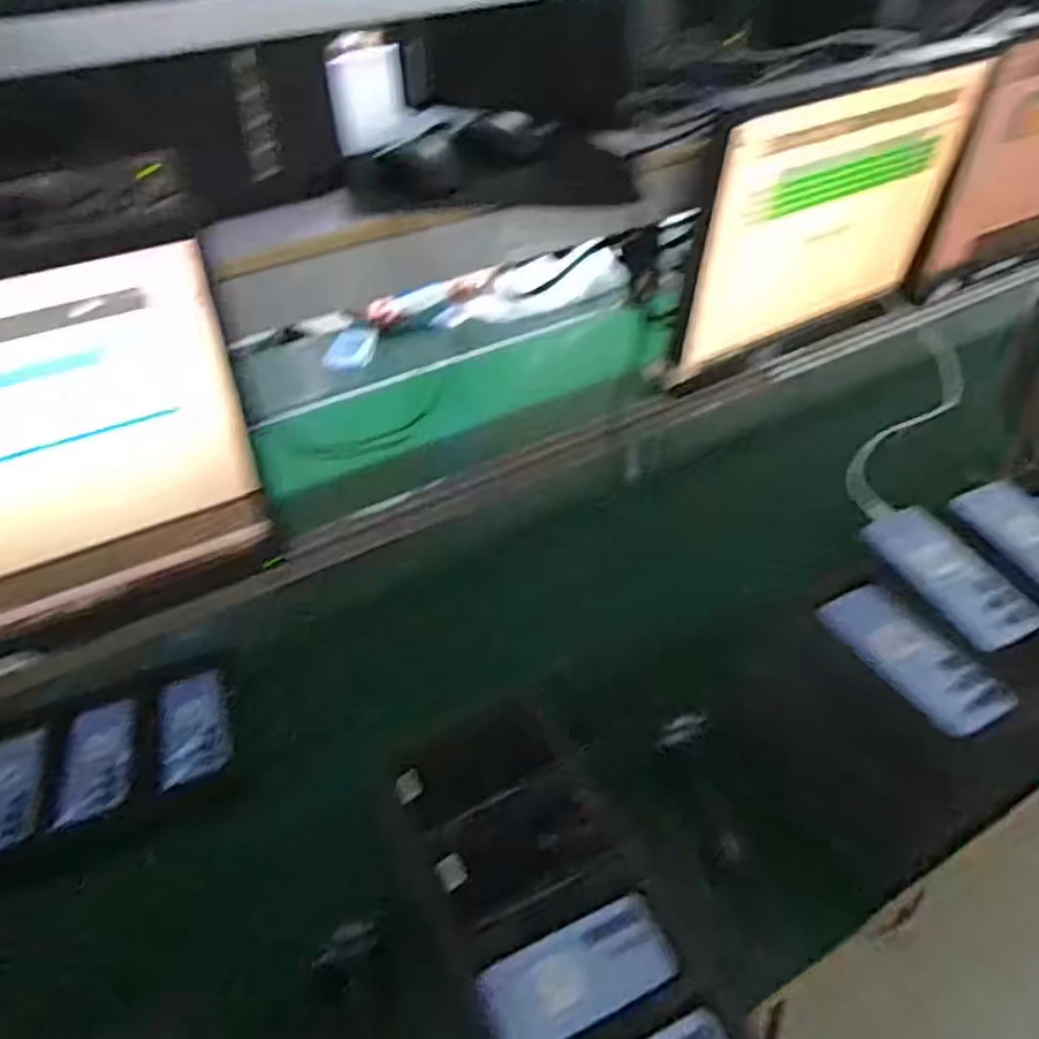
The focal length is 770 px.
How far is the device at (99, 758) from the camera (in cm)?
100.6
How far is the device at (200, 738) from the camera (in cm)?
106.2
